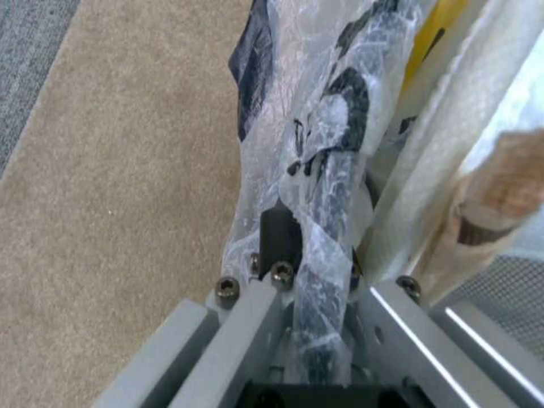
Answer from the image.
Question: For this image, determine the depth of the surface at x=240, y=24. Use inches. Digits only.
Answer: 16.4

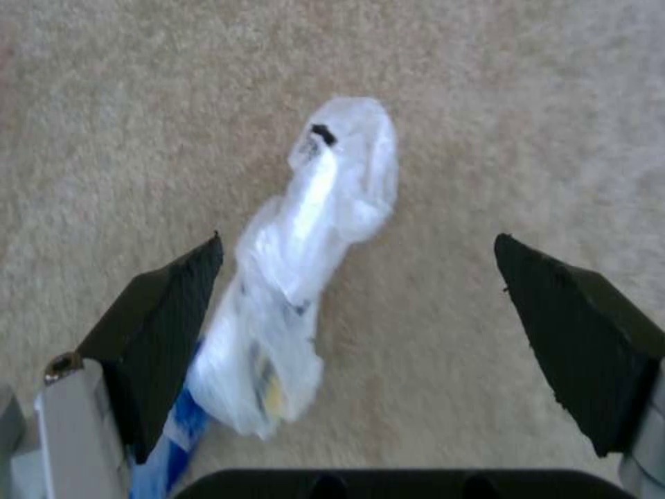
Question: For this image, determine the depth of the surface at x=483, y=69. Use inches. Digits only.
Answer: 9.3

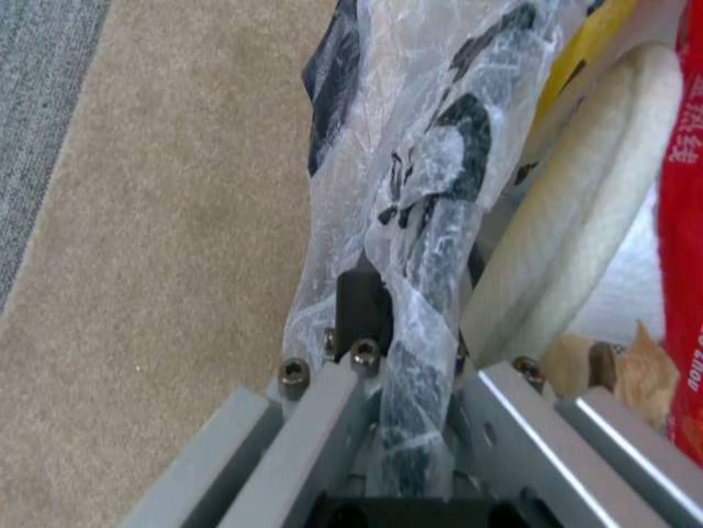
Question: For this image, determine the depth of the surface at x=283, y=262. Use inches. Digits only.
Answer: 15.9

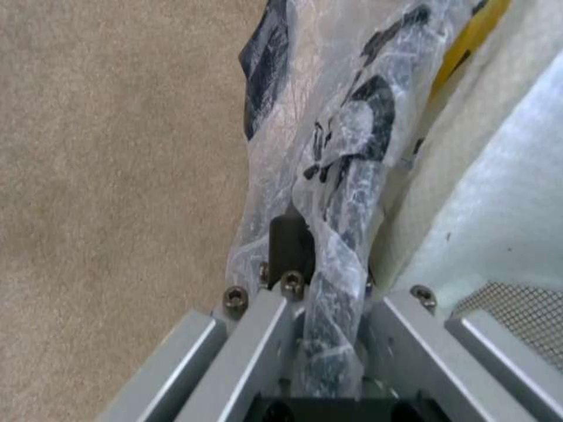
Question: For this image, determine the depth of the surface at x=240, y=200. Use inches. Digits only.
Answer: 16.5

